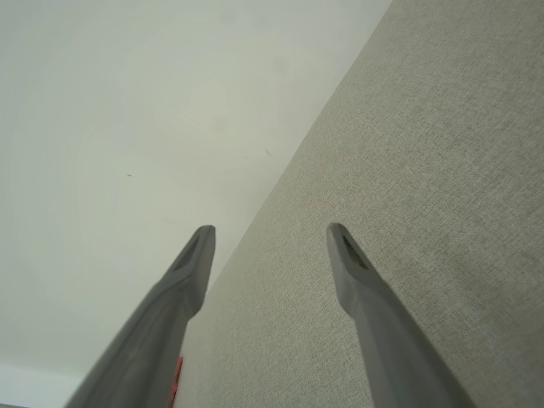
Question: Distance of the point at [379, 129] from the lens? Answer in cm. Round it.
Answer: 25 centimetres

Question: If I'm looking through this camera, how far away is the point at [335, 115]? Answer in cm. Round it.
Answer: 35 centimetres

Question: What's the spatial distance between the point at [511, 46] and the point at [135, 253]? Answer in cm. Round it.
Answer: 80 centimetres

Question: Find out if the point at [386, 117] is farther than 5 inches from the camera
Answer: Yes

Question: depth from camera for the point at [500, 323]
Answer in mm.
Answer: 118 millimetres

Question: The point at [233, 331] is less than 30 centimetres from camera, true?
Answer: No

